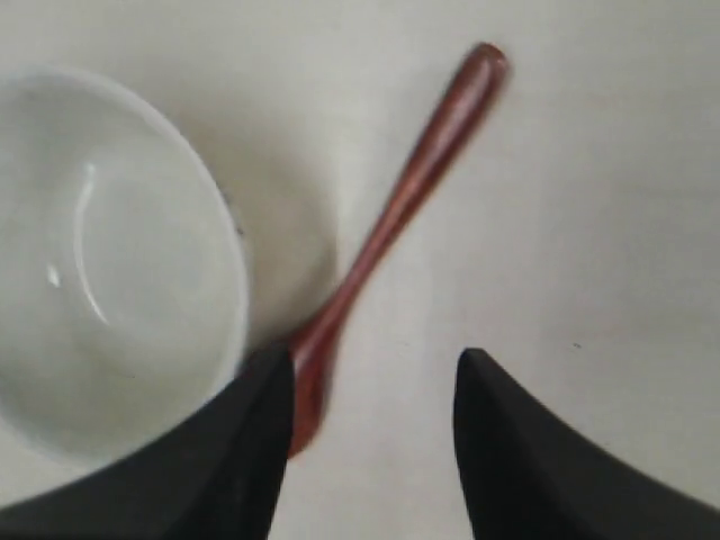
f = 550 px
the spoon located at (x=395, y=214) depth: 0.199 m
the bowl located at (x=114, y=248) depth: 0.233 m
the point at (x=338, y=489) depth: 0.223 m
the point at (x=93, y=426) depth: 0.198 m
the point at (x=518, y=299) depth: 0.194 m
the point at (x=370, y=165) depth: 0.202 m
